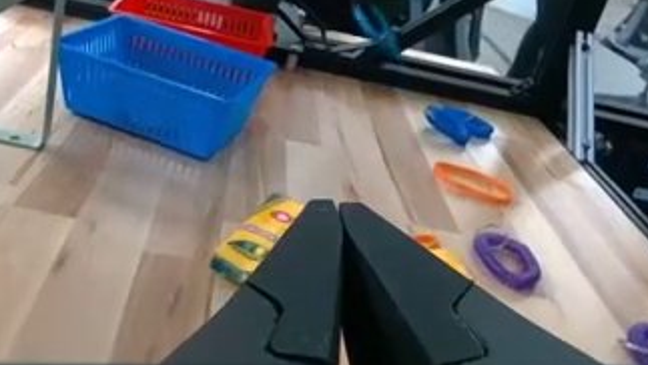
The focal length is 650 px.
**How far from the camera would you say the surface at (x=418, y=267) is in inches? Digits only.**
3.2

**Out of the surface at (x=506, y=29) and the surface at (x=87, y=129), which one is the farther away?**
surface at (x=506, y=29)

**Give me the direct distance from the surface at (x=87, y=129) to the surface at (x=71, y=329). In inches, please. Digits only.**
9.7

**Quick one: the surface at (x=71, y=329) nearer the lens than the surface at (x=239, y=165)?**
yes

**camera to the surface at (x=324, y=155) distance pls
In inches, please. Digits only.**
25.2

